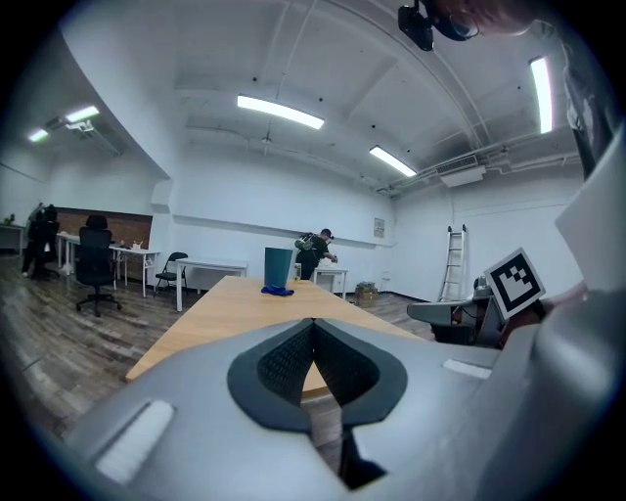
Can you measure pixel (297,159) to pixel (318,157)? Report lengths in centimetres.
52.3 cm

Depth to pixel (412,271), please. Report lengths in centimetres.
347.5 cm

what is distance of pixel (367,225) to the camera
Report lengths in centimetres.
383.1 cm

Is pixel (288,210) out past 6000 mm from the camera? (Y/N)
N

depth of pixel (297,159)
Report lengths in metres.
3.063 m

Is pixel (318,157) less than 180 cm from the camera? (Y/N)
N

